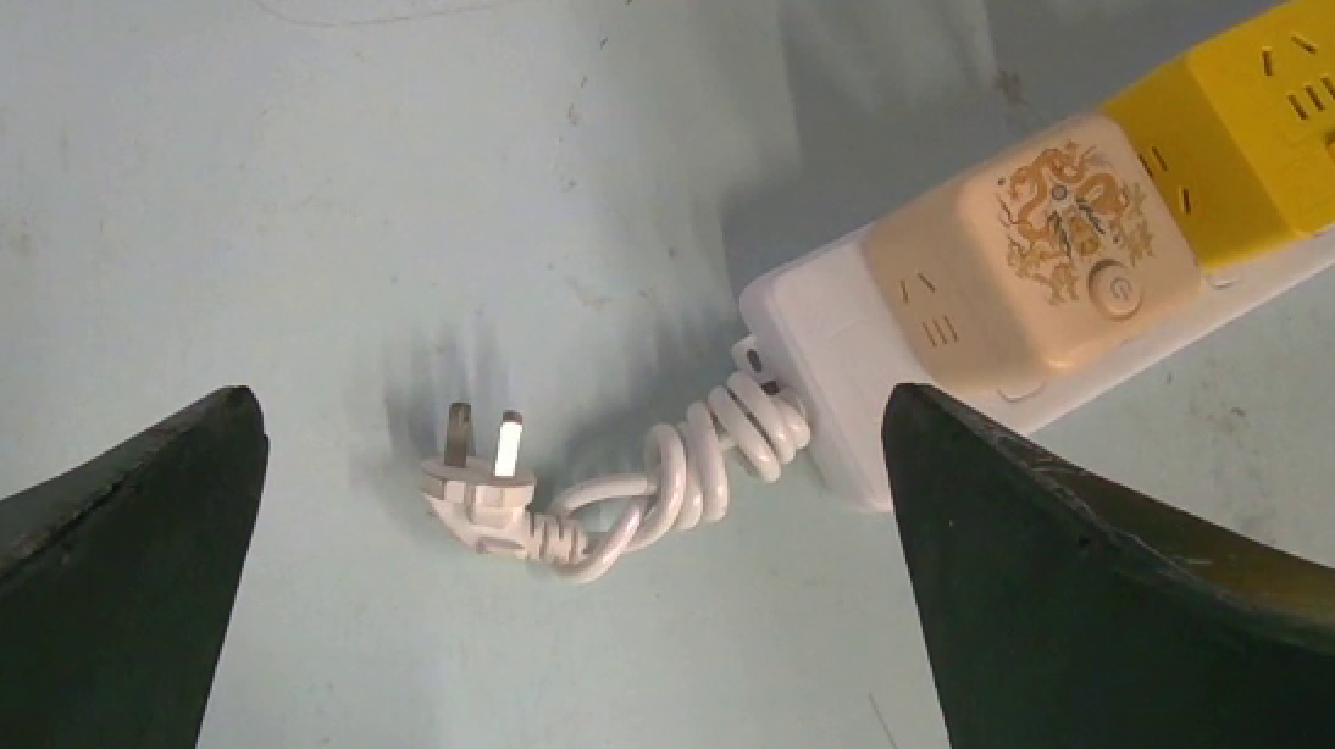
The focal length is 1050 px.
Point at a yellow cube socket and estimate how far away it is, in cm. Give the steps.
Location: (1277, 125)
Endpoints: (1219, 34), (1332, 223)
Apparent size = sqrt((1332 - 1219)^2 + (223 - 34)^2) = 220 px
Physical size ≈ 5.9 cm
Distance from the camera = focal length * physical size / apparent size = 1050 * 5.9 / 220 = 28.2 cm
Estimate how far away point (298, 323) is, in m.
0.322
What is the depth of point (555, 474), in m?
0.326
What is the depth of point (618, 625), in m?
0.320
